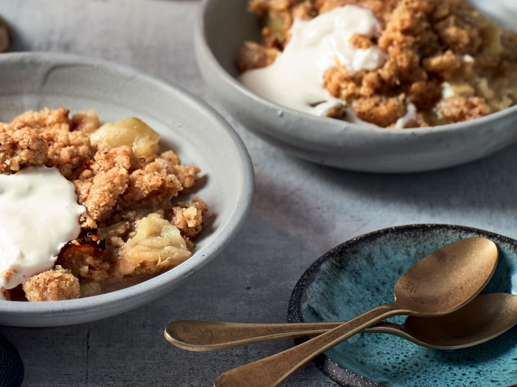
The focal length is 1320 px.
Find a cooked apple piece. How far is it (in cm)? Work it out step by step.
Location: (152, 247)
Edge pixels: (117, 266), (180, 233)
Apparent size = √((180 − 117)² + (266 − 233)²) = 71 px
Real size ≈ 2.8 cm
Distance from the camera = focal length × real size ÷ apparent size = 1320 × 2.8 ÷ 71 = 52.1 cm
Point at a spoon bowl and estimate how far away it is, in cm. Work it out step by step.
Location: (447, 277)
Edge pixels: (398, 304), (497, 249)
Apparent size = √((497 − 398)² + (304 − 249)²) = 113 px
Real size ≈ 4.5 cm
Distance from the camera = focal length × real size ÷ apparent size = 1320 × 4.5 ÷ 113 = 52.6 cm
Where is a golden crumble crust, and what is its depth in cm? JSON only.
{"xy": [96, 178], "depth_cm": 53.2}
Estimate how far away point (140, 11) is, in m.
0.71
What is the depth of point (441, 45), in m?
0.62
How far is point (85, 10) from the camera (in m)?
0.71
